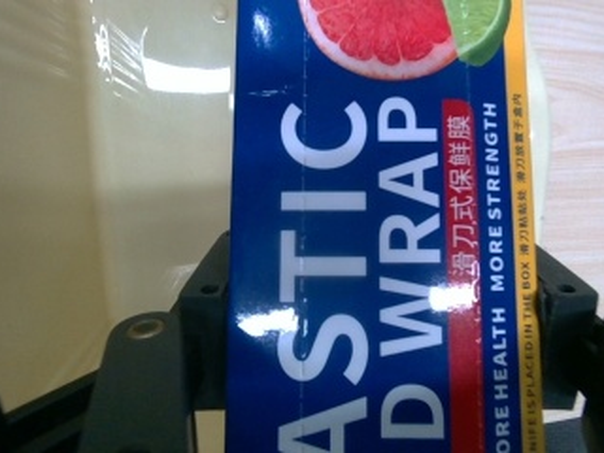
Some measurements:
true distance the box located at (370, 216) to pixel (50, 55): 17.7 cm
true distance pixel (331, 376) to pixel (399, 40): 6.1 cm
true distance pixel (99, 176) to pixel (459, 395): 21.3 cm
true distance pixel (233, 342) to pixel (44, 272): 13.4 cm
